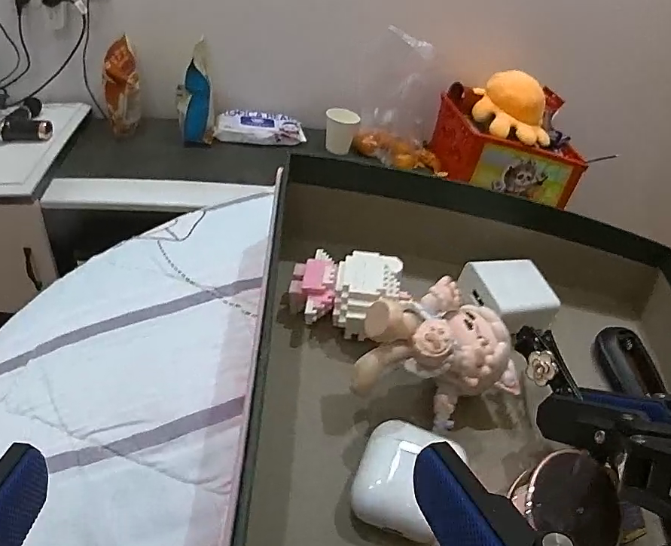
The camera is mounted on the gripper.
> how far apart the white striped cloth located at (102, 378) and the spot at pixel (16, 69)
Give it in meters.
1.077 m
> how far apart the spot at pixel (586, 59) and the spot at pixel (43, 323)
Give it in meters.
1.299 m
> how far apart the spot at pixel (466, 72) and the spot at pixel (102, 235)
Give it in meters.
0.900 m
